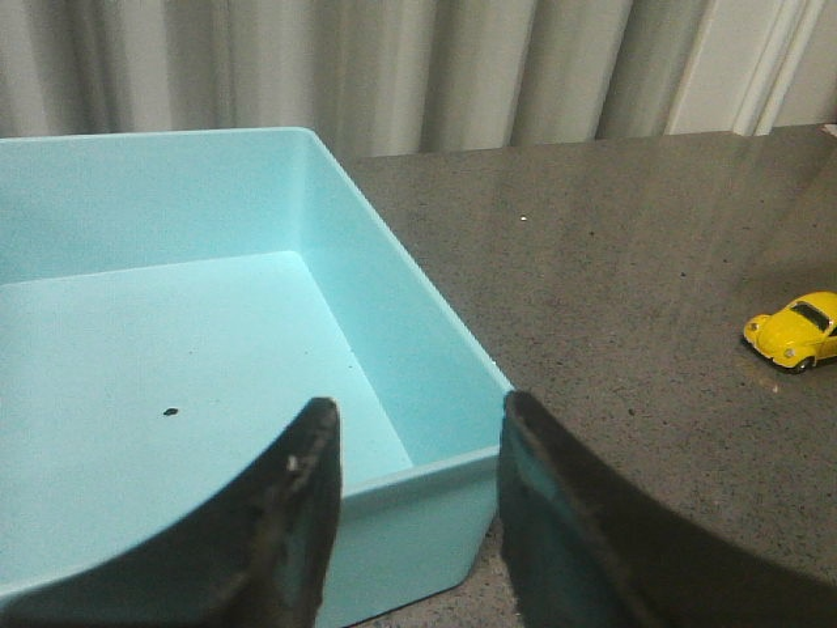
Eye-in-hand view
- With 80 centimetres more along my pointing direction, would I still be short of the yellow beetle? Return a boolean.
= false
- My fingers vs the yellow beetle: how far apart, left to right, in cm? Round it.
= 28 to the right
